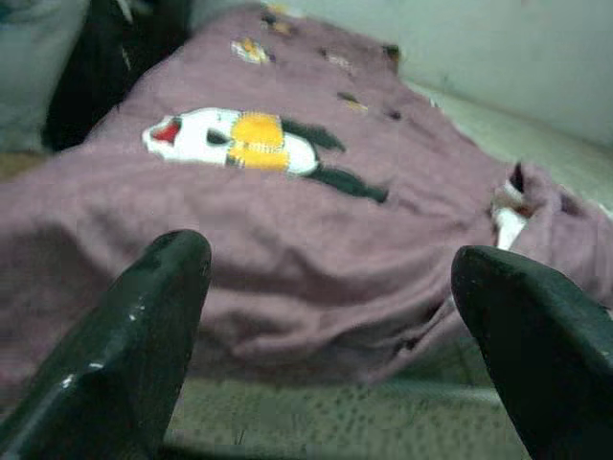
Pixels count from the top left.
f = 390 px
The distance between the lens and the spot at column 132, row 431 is 6 cm.
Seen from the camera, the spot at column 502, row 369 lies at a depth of 8 cm.
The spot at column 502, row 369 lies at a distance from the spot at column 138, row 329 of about 7 cm.
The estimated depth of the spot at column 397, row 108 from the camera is 85 cm.
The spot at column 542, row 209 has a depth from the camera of 34 cm.
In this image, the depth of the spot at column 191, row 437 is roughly 35 cm.
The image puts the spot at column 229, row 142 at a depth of 42 cm.
